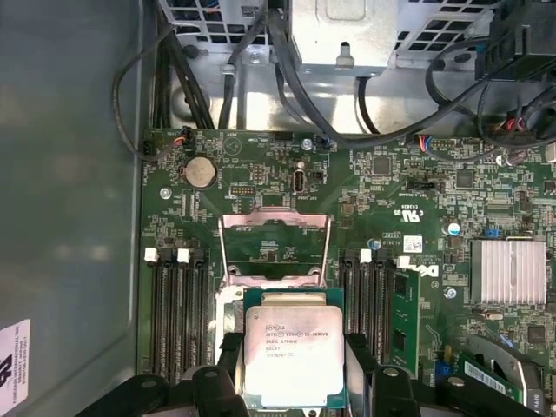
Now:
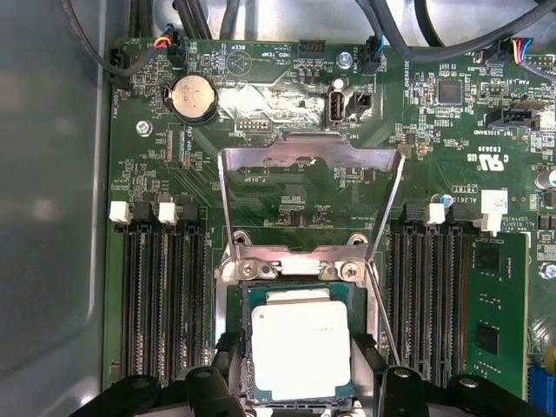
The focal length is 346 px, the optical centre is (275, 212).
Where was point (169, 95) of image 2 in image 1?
[183, 172]
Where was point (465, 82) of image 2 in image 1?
[392, 158]
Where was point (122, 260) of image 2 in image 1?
[151, 285]
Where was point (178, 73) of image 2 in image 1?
[189, 153]
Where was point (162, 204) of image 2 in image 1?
[179, 250]
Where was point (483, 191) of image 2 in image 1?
[405, 236]
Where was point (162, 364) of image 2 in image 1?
[178, 358]
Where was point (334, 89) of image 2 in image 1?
[298, 169]
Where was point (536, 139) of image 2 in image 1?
[443, 199]
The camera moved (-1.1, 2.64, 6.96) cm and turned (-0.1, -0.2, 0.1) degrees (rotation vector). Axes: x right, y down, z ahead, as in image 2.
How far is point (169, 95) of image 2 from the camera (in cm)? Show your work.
Same point in image 1: (183, 172)
Lens distortion: small
Without the rotation = (183, 172) rotated by (0.1, 0.2, -0.1) degrees = (184, 172)
Shift in y = 172 − 95 = 77 px
Pixels from centre = 172 − 212 = -40 px
Depth = (focal length × move down − pixels from centre × move ahead) / shift = (346 × 2.64 − (-40) × 6.96) / 77 = (913.44 − (-278.4)) / 77 = 1191.84 / 77 = 15.5 cm
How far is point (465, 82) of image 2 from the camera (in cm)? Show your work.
Same point in image 1: (392, 158)
Lens distortion: small
Without the rotation = (392, 158) rotated by (0.1, 0.2, -0.1) degrees = (393, 157)
Shift in y = 157 − 82 = 75 px
Pixels from centre = 157 − 212 = -55 px
Depth = (focal length × move down − pixels from centre × move ahead) / shift = (346 × 2.64 − (-55) × 6.96) / 75 = (913.44 − (-382.8)) / 75 = 1296.24 / 75 = 17.3 cm
